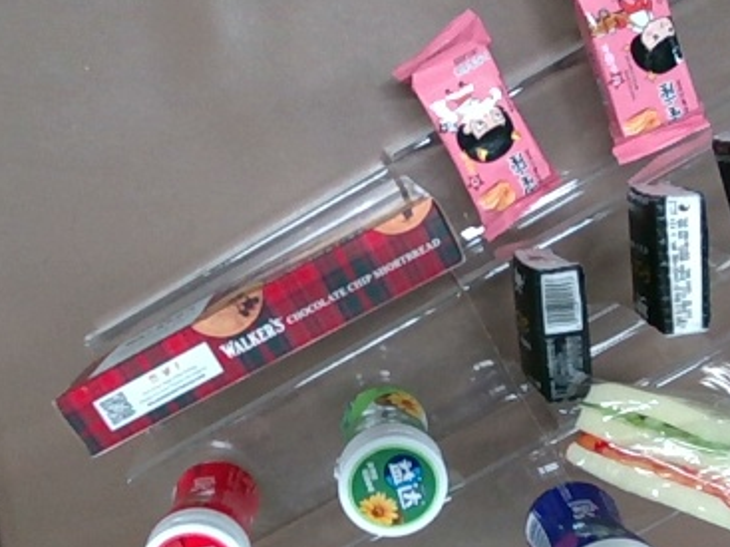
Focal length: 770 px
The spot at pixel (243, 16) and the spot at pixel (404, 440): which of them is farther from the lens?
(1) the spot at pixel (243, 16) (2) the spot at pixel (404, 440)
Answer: 1
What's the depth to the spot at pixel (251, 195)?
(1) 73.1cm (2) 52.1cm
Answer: 2
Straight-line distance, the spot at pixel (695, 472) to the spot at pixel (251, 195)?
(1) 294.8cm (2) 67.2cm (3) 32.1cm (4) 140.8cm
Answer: 3
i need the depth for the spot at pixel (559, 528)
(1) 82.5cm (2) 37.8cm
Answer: 2
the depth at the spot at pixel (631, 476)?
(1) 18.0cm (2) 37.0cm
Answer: 2
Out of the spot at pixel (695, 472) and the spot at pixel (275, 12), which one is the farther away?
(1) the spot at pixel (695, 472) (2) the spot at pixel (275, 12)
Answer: 2
